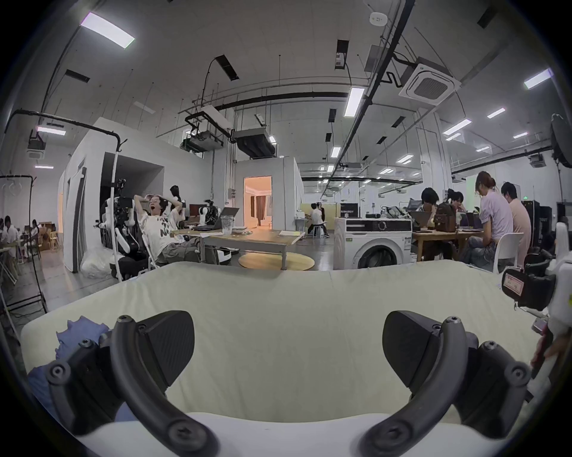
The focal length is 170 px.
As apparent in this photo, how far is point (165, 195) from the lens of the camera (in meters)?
3.867

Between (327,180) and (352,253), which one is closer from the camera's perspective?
(352,253)

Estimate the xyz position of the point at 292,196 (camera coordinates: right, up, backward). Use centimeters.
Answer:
(21.1, 121.2, -616.8)

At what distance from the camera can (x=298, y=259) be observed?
1.794 m

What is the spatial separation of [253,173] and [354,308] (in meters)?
6.391

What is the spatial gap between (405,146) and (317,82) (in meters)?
5.462

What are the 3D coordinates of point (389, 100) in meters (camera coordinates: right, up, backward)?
(3.778, 4.699, -4.257)

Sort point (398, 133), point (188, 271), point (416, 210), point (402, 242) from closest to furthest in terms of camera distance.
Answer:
point (188, 271), point (402, 242), point (416, 210), point (398, 133)

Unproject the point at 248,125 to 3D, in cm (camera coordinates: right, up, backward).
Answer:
(-158.5, 439.9, -622.9)

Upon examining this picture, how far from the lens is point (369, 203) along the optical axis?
23.930 feet

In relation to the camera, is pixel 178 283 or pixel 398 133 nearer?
pixel 178 283

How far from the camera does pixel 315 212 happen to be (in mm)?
5919

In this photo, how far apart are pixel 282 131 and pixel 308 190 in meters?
3.154

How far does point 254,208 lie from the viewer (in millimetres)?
6789

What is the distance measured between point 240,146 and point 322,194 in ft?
14.126

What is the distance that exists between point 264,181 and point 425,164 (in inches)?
253.72

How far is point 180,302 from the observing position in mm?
489

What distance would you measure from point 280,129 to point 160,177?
5634 millimetres

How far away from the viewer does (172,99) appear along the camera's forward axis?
3933 millimetres

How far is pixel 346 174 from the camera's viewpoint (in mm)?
7796

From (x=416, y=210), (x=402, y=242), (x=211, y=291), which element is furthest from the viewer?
(x=416, y=210)

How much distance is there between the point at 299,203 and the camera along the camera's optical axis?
697.6 centimetres
